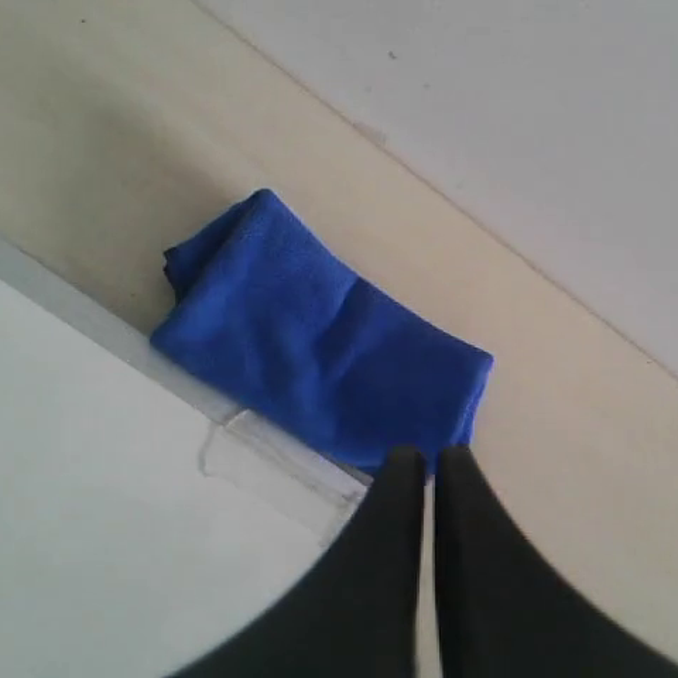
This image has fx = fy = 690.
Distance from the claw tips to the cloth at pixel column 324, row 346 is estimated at 20.8 cm.
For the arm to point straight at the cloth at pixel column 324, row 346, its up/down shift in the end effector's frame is 5.6 cm down.
